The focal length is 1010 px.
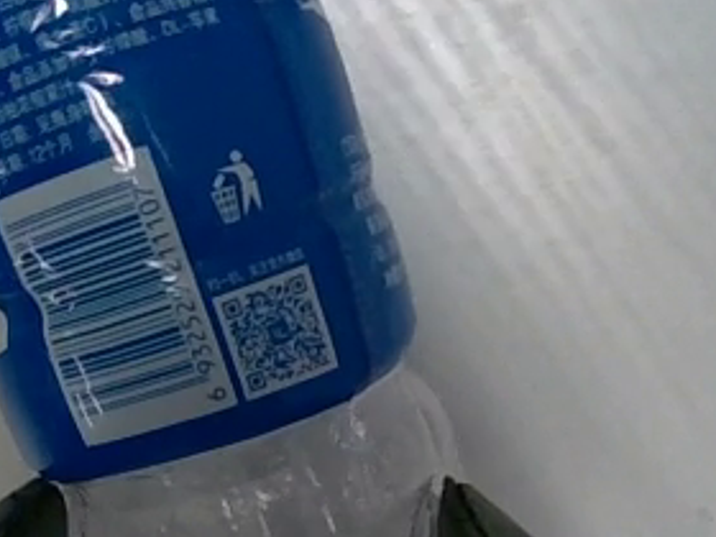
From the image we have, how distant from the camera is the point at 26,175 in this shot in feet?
0.38

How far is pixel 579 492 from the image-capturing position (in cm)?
18.9

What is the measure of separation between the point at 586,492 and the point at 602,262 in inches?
1.72

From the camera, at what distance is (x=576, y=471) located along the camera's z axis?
7.41 inches

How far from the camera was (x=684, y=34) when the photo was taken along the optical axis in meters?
0.18

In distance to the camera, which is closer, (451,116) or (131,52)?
(131,52)

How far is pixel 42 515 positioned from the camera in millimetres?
125

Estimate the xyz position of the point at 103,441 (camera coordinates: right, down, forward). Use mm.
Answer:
(-32, 21, 122)

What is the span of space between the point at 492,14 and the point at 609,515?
9.4cm

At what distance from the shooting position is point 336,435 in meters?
0.17

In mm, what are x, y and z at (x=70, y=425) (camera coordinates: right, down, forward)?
(-36, 19, 121)

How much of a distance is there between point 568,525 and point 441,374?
39mm

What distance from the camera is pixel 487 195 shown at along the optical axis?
181mm

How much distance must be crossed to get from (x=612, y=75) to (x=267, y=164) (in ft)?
0.27

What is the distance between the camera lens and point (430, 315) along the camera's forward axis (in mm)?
184

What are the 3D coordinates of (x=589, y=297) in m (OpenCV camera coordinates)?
(0.041, 0.006, 0.184)

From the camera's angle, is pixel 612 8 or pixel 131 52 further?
pixel 612 8

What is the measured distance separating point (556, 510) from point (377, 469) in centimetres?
4.0

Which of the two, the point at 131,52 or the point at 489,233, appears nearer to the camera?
the point at 131,52

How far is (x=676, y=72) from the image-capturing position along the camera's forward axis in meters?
0.18
